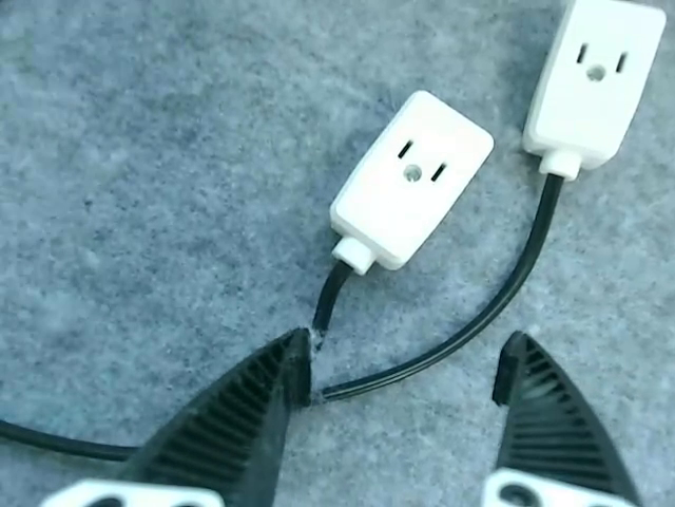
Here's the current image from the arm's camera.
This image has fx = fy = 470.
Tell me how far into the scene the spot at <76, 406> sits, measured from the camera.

About 0.139 meters

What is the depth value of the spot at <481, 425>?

About 0.149 meters

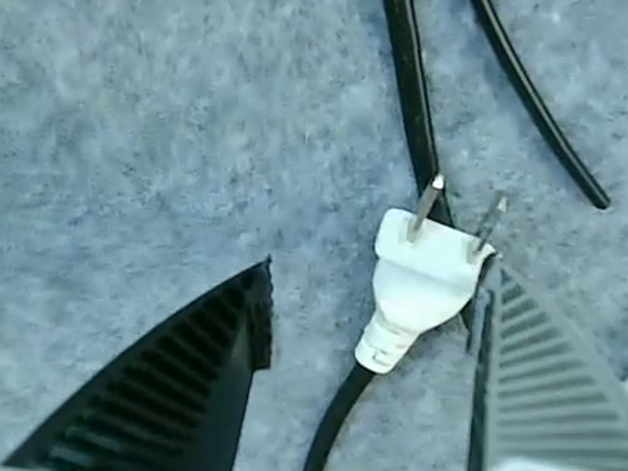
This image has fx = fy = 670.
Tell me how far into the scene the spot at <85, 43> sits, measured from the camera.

About 0.134 meters

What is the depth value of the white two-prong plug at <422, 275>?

About 0.142 meters

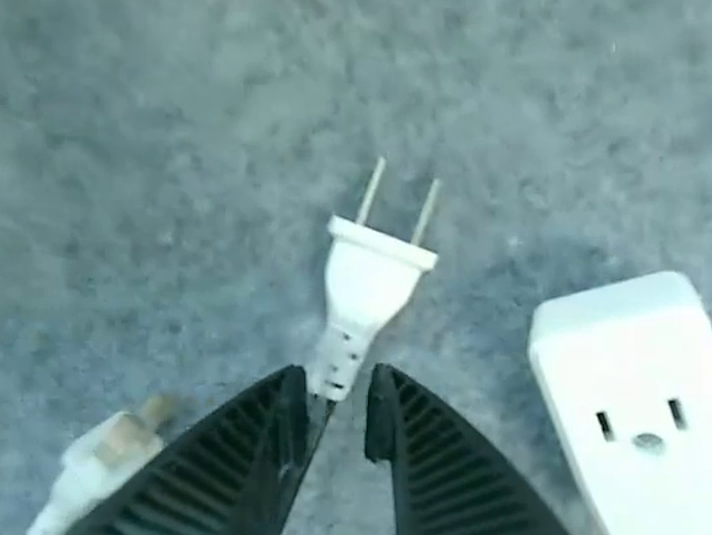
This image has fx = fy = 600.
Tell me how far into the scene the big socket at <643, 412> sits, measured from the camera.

About 0.110 meters

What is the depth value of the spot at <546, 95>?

About 0.137 meters

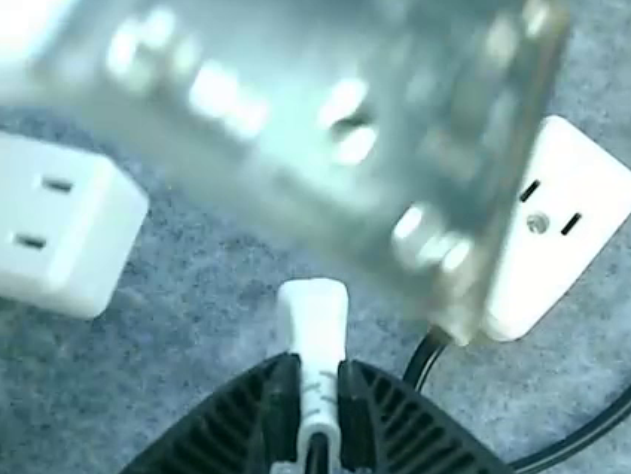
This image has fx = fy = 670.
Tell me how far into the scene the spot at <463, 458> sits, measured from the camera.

About 0.098 meters

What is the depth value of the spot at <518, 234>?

About 0.153 meters

